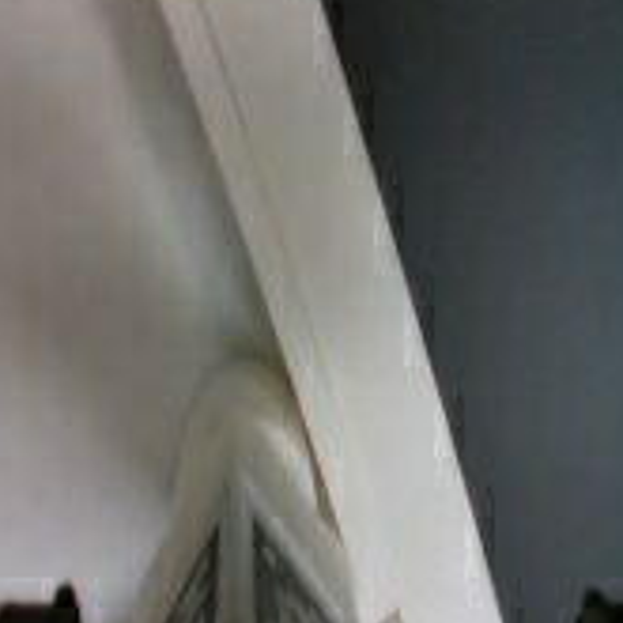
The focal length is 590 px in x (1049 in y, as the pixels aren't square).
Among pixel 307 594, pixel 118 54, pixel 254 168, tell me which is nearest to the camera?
pixel 307 594

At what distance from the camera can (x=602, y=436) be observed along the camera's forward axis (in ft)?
0.548

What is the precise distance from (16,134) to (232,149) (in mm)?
58

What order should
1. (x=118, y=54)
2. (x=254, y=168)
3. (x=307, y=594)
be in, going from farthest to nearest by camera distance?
(x=118, y=54)
(x=254, y=168)
(x=307, y=594)

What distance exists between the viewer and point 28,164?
0.141m

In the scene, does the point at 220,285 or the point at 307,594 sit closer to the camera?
the point at 307,594

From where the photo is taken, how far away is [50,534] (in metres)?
0.151

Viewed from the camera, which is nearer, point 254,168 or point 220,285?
point 254,168

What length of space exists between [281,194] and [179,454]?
0.177ft

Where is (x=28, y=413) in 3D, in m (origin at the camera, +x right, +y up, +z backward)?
(-0.071, -0.014, -0.147)

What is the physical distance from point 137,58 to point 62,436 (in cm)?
5.6

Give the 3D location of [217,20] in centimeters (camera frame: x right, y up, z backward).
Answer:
(-1.8, 3.2, -11.5)

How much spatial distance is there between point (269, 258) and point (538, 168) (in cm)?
7.6

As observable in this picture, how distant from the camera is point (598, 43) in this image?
15.3cm

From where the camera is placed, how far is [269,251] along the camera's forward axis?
122mm

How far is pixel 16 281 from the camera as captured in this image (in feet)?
0.470

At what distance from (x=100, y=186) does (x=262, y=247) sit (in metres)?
0.047

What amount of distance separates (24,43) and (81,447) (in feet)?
0.185

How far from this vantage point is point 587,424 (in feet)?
0.545

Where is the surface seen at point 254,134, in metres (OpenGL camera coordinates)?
(-0.011, 0.020, -0.118)

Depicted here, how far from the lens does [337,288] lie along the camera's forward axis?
0.124 meters

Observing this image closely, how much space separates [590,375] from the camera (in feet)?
0.539
